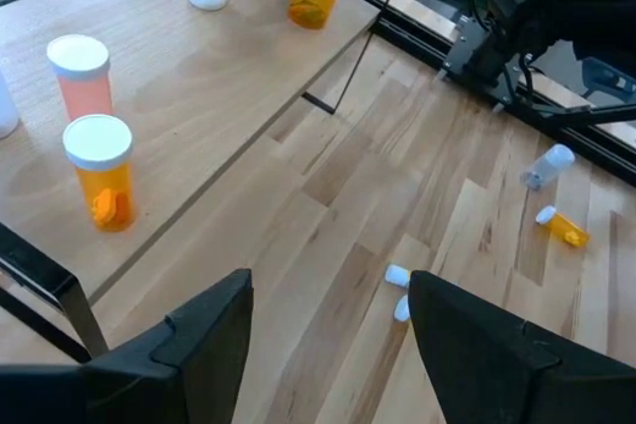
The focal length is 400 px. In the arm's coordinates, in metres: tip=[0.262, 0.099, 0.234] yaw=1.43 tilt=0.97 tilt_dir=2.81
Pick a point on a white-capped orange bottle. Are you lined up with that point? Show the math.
White-capped orange bottle: at (98, 136)
Where the gripper would land if lowered vertically: (233, 419)
Gap right in the picture ≈ -0.087 m
Gap up in the picture ≈ 0.075 m
Picture right, in the arm's axes = (cos(yaw), sin(yaw)) = (cos(1.43), sin(1.43)) = (0.140, 0.990)
Picture up, in the arm's axes = (-sin(yaw), cos(yaw)) = (-0.990, 0.140)
Move = gap right × picture right + gap up × picture up = -0.087 × (0.140, 0.990) + 0.075 × (-0.990, 0.140) = (-0.086, -0.076) m
New position = tip + move = (0.262, 0.099) + (-0.086, -0.076) = (0.176, 0.023) m
Distance to move = √((-0.086)² + (-0.076)²) = 0.115 m
Lined up (within 0.02 m)? 0.115 ≥ 0.02, so no
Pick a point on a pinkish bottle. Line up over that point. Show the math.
Pinkish bottle: at (78, 56)
Where the gripper would land if lowered vertically: (233, 419)
Gap right in the picture ≈ -0.109 m
Gap up in the picture ≈ 0.122 m
Picture right, in the arm's axes = (cos(yaw), sin(yaw)) = (cos(1.43), sin(1.43)) = (0.140, 0.990)
Picture up, in the arm's axes = (-sin(yaw), cos(yaw)) = (-0.990, 0.140)
Move = gap right × picture right + gap up × picture up = -0.109 × (0.140, 0.990) + 0.122 × (-0.990, 0.140) = (-0.136, -0.091) m
New position = tip + move = (0.262, 0.099) + (-0.136, -0.091) = (0.126, 0.008) m
Distance to move = √((-0.136)² + (-0.091)²) = 0.164 m
Already lined up (within 0.02 m)? 0.164 ≥ 0.02, so no
